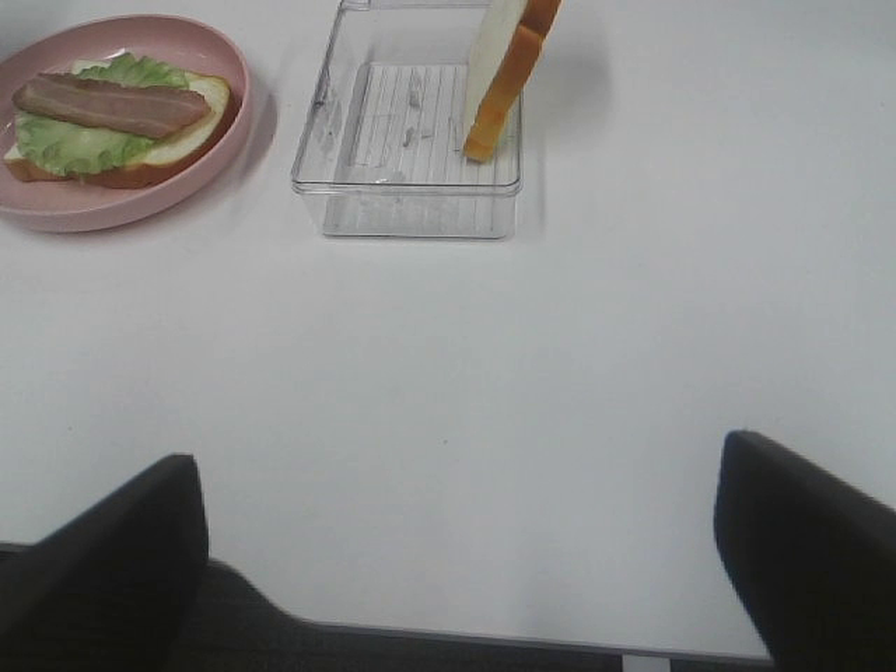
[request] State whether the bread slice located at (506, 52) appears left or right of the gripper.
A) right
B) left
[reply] A)
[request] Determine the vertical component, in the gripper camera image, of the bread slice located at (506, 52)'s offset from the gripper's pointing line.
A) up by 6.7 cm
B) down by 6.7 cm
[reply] A)
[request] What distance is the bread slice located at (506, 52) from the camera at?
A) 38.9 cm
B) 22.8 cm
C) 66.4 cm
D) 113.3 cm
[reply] A)
